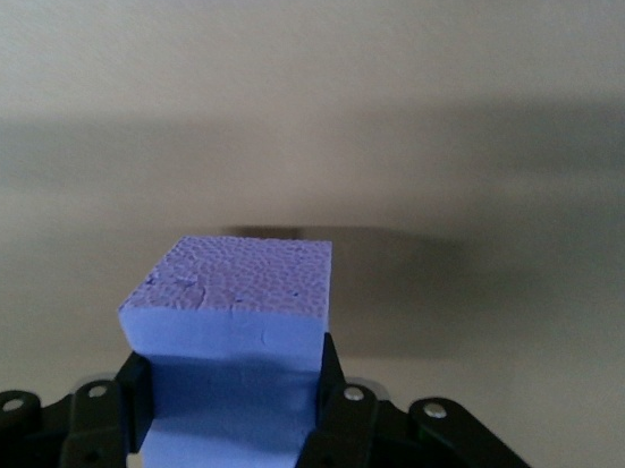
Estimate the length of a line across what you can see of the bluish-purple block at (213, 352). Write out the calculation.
Physical size ≈ 5.4 cm
Edges: (140, 352), (321, 352)
Apparent size = 321 - 140 = 181 px
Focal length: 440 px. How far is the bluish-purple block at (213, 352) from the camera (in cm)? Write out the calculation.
Distance = focal length * physical size / apparent size = 440 * 5.4 / 181 = 13.1 cm
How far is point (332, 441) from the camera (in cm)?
8.9
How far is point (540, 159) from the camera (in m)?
0.19
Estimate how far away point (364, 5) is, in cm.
17.5
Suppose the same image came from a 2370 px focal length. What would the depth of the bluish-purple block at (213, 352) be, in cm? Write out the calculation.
Distance = focal length * physical size / apparent size = 2370 * 5.4 / 181 = 70.7 cm
